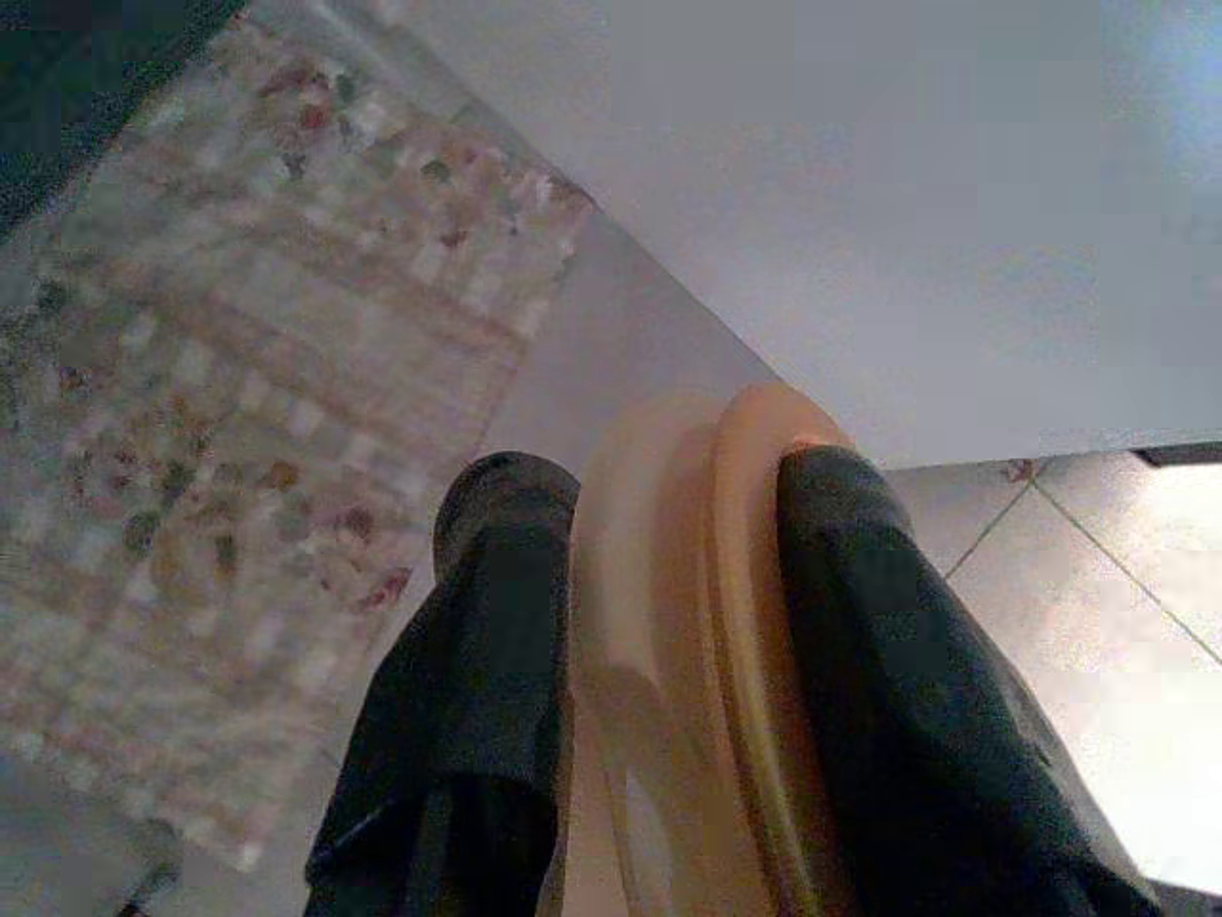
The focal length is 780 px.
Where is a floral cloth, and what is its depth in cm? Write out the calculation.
Pixel: (228, 344)
Edge pixels: (36, 760), (378, 76)
Apparent span = √((378 - 36)² + (760 - 76)²) = 765 px
Physical span ≈ 63.0 cm
Depth = focal length · physical span / apparent span = 780 · 63.0 / 765 = 64.2 cm
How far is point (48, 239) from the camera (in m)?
0.637
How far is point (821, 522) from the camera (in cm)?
6.7
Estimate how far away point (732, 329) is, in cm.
66.2
